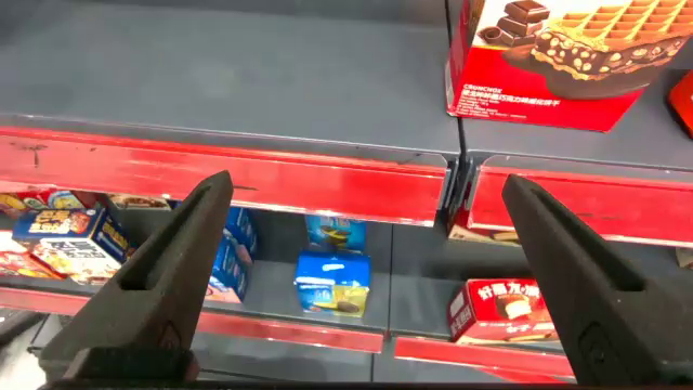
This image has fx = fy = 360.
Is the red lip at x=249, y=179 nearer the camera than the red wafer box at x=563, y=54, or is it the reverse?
The red wafer box is closer to the camera.

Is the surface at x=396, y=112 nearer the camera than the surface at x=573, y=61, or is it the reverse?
The surface at x=573, y=61 is closer to the camera.

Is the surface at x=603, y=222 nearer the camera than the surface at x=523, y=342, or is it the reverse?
The surface at x=603, y=222 is closer to the camera.

